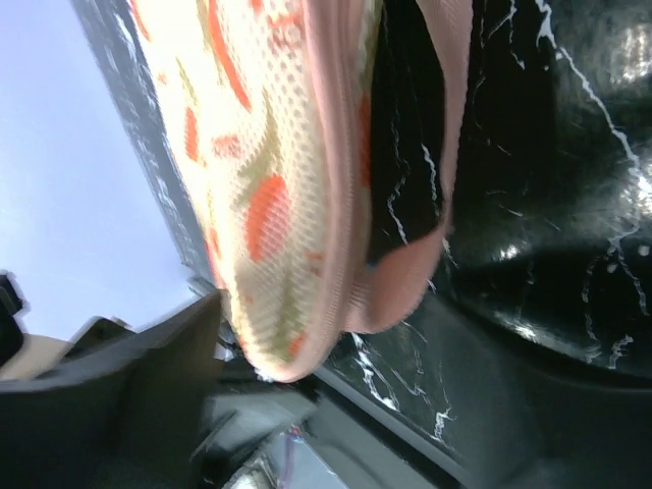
The camera's distance to the spot at pixel <598, 22> comes out to 8.0 cm.
The camera is separated from the spot at pixel <180, 215> by 52.0 cm.
The estimated distance from the spot at pixel <180, 215> to the spot at pixel <347, 223> is 46.8 cm.
The spot at pixel <507, 401> lies at a distance from the spot at pixel <308, 291> of about 5.5 cm.
Between the spot at pixel <507, 401> and the spot at pixel <333, 413>, the one that comes first in depth is the spot at pixel <507, 401>.
